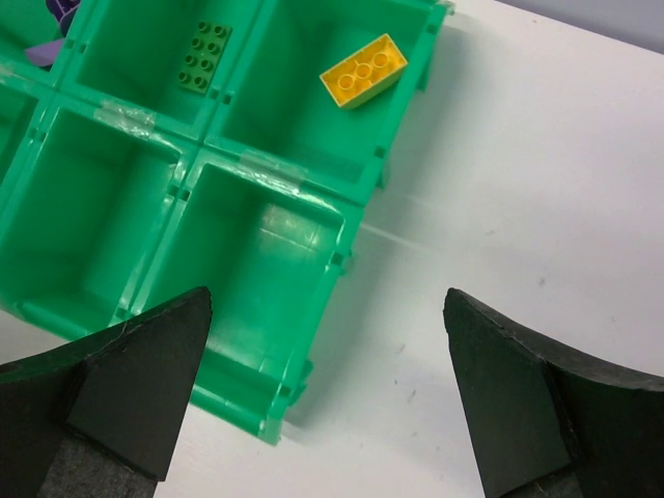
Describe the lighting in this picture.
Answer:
Bright, with soft shadows
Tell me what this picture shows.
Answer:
Two dark gripper fingers are above a white surface next to joined green bins, with a yellow toy brick in one bin and a green studded brick in another.
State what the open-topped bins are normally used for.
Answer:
Storing and sorting small items
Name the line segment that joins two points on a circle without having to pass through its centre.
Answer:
It is called a chord.
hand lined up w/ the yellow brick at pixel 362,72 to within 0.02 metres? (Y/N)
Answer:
N.
